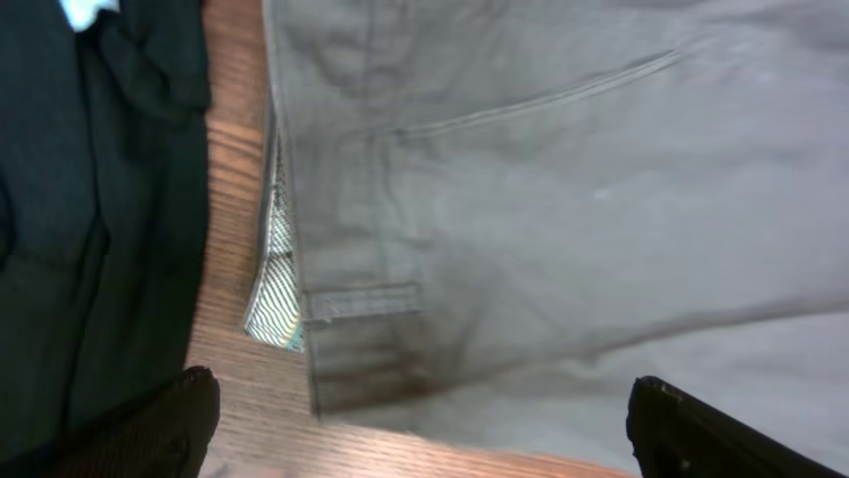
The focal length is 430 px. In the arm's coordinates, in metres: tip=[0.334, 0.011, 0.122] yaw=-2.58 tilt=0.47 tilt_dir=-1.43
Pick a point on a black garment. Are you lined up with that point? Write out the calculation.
Black garment: at (104, 88)
Spot straight below the gripper: (377, 305)
Error right in the picture ≈ -0.106 m
Error up in the picture ≈ 0.088 m
Picture right, in the arm's axes = (cos(yaw), sin(yaw)) = (cos(-2.58), sin(-2.58)) = (-0.846, -0.533)
Picture up, in the arm's axes = (-sin(yaw), cos(yaw)) = (0.533, -0.846)
Move = error right × picture right + error up × picture up = -0.106 × (-0.846, -0.533) + 0.088 × (0.533, -0.846) = (0.137, -0.018) m
Goal = tip + move = (0.334, 0.011) + (0.137, -0.018) = (0.471, -0.007) m
Distance to move = √(0.137² + (-0.018)²) = 0.138 m
Lined up (within 0.02 m)? 0.138 ≥ 0.02, so no
